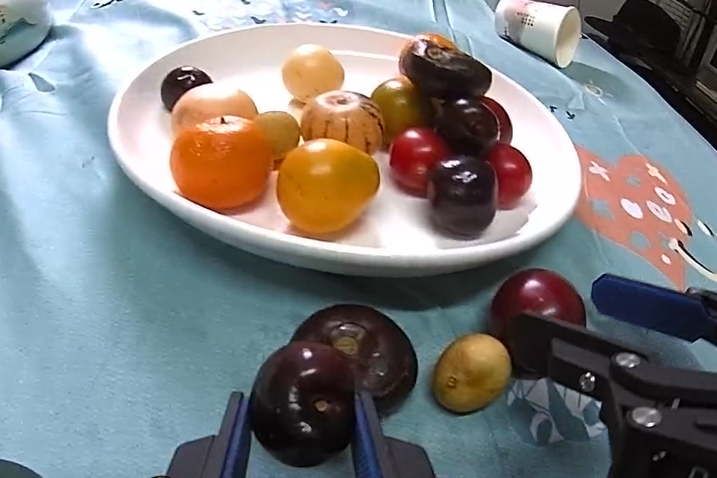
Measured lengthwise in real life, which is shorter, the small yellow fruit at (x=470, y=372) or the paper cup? the small yellow fruit
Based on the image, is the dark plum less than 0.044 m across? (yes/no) yes
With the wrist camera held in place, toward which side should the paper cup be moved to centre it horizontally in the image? left
